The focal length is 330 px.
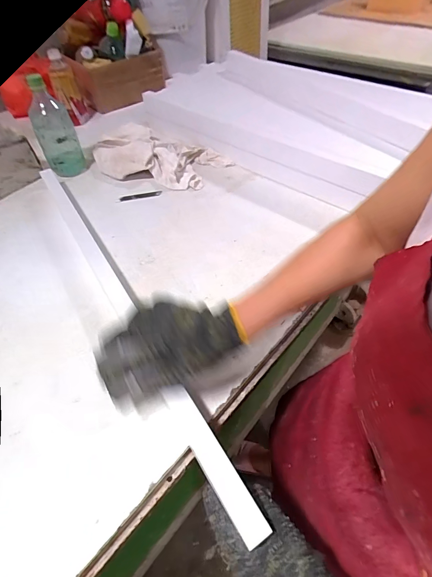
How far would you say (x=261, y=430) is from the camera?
1206 millimetres

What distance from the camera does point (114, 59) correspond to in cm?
116.2

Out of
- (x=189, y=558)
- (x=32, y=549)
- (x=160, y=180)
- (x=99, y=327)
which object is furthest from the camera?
(x=189, y=558)

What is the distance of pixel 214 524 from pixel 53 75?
1.258 meters

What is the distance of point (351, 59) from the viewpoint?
1.726 metres

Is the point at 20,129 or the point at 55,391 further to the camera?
the point at 20,129

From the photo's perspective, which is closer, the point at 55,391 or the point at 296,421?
the point at 55,391

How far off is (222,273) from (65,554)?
416mm

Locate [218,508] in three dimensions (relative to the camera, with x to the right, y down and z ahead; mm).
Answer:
(3, 227, 345)

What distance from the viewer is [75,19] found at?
1223 millimetres

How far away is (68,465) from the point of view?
40.2cm

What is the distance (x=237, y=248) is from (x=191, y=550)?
0.960m

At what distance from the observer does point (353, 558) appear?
0.344 metres

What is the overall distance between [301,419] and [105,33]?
4.572 ft

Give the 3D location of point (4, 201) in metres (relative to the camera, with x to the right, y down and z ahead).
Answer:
(-0.511, -0.210, 0.809)

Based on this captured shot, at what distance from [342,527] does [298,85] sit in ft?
3.223

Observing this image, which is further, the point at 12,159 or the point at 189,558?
the point at 189,558

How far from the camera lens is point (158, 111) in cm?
97.4

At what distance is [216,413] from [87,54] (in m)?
1.304

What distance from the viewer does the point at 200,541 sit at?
1.024 meters

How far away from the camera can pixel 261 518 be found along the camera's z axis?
312mm

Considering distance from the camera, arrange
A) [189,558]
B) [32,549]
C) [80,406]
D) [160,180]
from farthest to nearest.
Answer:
[189,558] → [160,180] → [80,406] → [32,549]

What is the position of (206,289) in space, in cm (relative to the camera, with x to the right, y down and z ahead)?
(-1.6, 0.2, 55.9)
